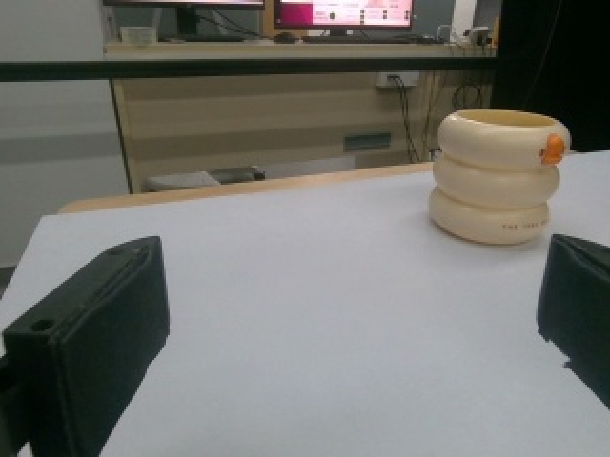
distance camera to point (536, 195): 32.6 cm.
sensor-to-point (464, 212) distance: 34.3 cm.
point (16, 179) range from camera: 125.0 cm.
depth to point (164, 94): 132.8 cm.
more distant of point (81, 383) / point (39, 296): Point (39, 296).
point (164, 94)–point (39, 296) distance: 119.4 cm.
